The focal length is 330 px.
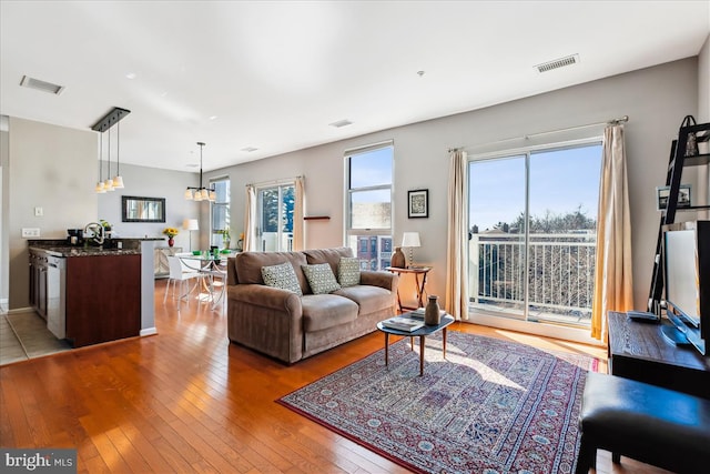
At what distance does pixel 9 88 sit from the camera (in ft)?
12.1

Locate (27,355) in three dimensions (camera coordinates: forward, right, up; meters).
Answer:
(3.08, -3.04, -1.10)

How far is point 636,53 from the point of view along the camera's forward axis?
299 centimetres

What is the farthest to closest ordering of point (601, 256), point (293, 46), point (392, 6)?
point (601, 256) > point (293, 46) > point (392, 6)

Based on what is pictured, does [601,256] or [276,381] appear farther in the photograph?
[601,256]

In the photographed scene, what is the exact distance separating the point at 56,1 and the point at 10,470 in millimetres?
2871

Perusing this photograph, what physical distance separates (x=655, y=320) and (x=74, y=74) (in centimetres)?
552

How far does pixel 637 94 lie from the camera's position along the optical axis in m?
3.30

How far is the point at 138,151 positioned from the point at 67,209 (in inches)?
82.0

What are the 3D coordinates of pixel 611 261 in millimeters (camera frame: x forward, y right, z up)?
(3316, 2565, -244)

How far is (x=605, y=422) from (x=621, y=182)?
9.45 feet

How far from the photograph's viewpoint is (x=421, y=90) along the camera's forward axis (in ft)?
12.3

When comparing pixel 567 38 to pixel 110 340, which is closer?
pixel 567 38

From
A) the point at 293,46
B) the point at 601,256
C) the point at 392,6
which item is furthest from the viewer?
the point at 601,256

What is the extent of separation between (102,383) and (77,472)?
111 cm

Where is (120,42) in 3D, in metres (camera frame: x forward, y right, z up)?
(2.77, -1.96, 1.62)

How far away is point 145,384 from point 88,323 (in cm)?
138

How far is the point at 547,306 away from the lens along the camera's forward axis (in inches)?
158

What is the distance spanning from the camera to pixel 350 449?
181 centimetres

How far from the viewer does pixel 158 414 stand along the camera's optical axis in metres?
2.12

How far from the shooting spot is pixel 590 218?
12.1 feet

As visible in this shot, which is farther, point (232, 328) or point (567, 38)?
point (232, 328)

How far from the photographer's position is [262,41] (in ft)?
9.09
